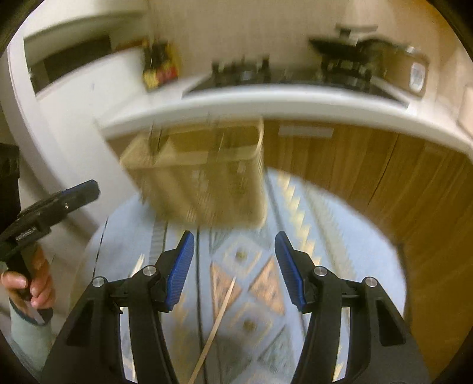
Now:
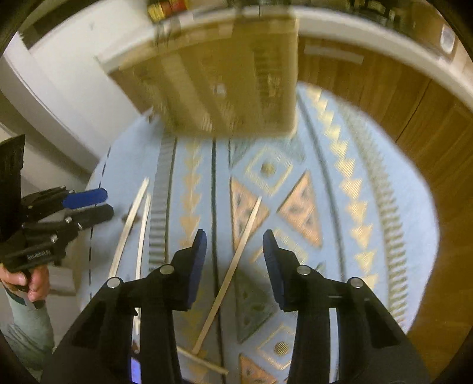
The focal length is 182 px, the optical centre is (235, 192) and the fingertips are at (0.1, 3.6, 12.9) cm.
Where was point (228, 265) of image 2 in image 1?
[210, 330]
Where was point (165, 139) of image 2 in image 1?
[157, 222]
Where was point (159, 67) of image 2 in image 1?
[153, 173]
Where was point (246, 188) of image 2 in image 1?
[223, 271]
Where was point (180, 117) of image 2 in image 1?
[169, 207]
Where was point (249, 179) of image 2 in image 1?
[226, 263]
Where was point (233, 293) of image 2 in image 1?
[214, 350]
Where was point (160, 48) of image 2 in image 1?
[153, 160]
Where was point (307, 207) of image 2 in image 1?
[272, 285]
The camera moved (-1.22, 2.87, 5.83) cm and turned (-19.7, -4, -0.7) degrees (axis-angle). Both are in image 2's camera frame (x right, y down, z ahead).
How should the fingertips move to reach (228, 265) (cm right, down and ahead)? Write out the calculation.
In image 1: (210, 330)
Lens distortion: too large to triangulate
Depth ≈ 18.1 cm
Right of the camera ≈ -0.7 cm
Down from the camera ≈ 7.6 cm
Offset = (right, down, depth) - fingertips = (-0.7, 7.6, 18.1) - (0.1, 3.6, 12.9) = (-0.8, 4.0, 5.2) cm
Between the fingers? no
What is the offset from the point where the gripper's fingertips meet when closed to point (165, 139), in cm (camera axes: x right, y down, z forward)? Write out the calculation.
In image 1: (157, 222)
Lens distortion: too large to triangulate
Depth ≈ 27.1 cm
Right of the camera ≈ -11.3 cm
Down from the camera ≈ -8.6 cm
Offset = (right, down, depth) - fingertips = (-11.3, -8.6, 27.1) - (0.1, 3.6, 12.9) = (-11.4, -12.2, 14.2) cm
Between the fingers? no
